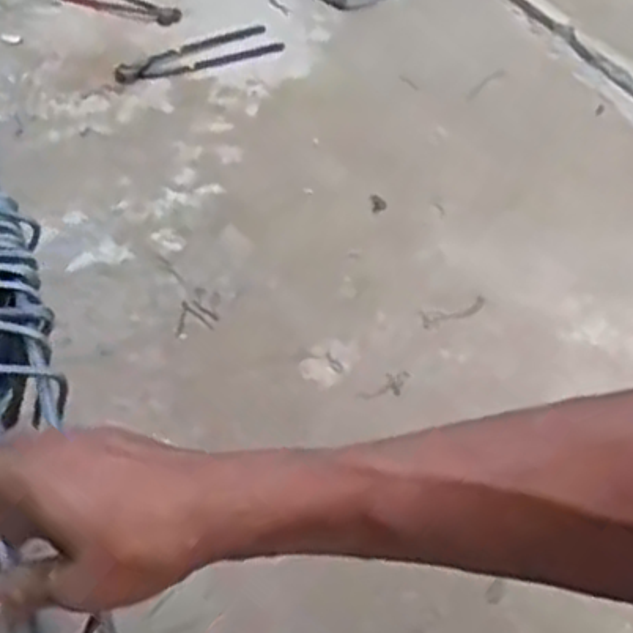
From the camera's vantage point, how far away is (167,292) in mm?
975

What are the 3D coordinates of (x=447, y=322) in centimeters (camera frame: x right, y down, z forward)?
(11.4, 0.5, 92.5)

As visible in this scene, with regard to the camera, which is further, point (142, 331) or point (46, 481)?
point (142, 331)

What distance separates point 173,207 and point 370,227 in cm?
20.4

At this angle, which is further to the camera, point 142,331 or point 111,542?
point 142,331

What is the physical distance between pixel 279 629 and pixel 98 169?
0.61 metres

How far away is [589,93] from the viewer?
46.80 inches

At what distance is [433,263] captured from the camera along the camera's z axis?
3.224 ft

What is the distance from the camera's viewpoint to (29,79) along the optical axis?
1.30 metres

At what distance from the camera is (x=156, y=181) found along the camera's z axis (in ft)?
3.66

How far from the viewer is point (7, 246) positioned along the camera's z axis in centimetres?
69.5

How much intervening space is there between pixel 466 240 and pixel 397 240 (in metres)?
0.07

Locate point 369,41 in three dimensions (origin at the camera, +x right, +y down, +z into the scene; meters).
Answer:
(0.065, -0.340, 1.327)

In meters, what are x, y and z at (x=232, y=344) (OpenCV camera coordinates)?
(-0.073, 0.024, 0.910)

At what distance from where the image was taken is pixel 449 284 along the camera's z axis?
3.155 ft

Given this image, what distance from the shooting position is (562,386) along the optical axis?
0.88m

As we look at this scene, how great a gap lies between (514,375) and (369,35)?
0.61 meters

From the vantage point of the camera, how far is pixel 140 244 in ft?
3.38

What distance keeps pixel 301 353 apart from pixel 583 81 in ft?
1.77

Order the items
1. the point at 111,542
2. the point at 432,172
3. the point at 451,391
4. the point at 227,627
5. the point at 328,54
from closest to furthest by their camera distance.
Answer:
the point at 111,542, the point at 227,627, the point at 451,391, the point at 432,172, the point at 328,54

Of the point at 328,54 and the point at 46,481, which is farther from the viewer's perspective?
the point at 328,54

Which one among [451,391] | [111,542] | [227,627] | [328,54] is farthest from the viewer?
[328,54]

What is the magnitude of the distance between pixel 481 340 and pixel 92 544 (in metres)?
0.54
